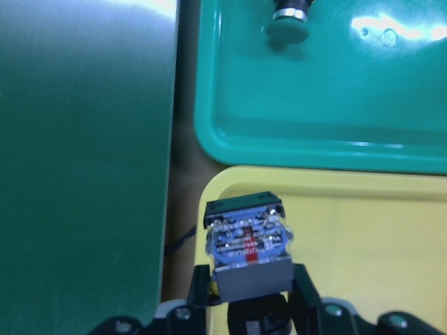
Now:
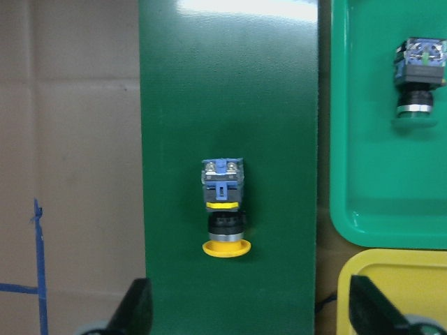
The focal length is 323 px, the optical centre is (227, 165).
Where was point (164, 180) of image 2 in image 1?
out of view
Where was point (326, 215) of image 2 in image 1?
[192, 134]
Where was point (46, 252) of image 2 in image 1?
out of view
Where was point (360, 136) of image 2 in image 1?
[234, 46]
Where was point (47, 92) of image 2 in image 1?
out of view
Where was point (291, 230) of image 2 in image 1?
[140, 124]
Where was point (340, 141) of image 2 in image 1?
[211, 39]
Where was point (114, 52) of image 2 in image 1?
out of view
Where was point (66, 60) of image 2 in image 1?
out of view
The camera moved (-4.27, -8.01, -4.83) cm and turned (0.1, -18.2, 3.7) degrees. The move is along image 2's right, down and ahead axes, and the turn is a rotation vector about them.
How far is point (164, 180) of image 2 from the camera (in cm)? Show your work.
Match in image 1: out of view, so can't triangulate
Estimated depth: about 28.0 cm
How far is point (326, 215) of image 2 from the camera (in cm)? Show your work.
Match in image 1: (192, 134)
Lens distortion: small
Without the rotation = (192, 134) rotated by (-0.1, 18.2, -3.7) degrees = (294, 133)
Shift in y = 133 - 215 = -82 px
Pixels from centre = 133 - 165 = -32 px
Depth = (focal length * move down - pixels from centre * move ahead) / shift = (323 * (-8.01) - (-32) * (-4.83)) / (-82) = (-2587.23 - 154.56) / (-82) = -2741.79 / (-82) = 33.4 cm
